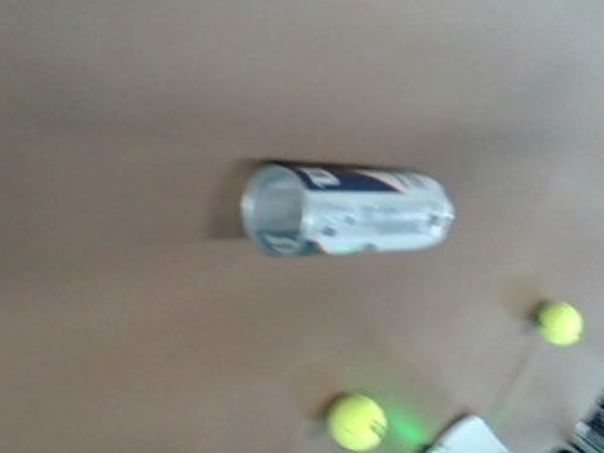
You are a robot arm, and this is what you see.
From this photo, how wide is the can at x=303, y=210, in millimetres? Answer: 76 millimetres.
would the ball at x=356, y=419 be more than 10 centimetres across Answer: No.
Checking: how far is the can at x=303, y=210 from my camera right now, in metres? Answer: 0.556 metres.
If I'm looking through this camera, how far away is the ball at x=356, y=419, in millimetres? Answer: 841 millimetres.
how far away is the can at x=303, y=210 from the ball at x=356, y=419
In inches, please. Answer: 14.7 inches.
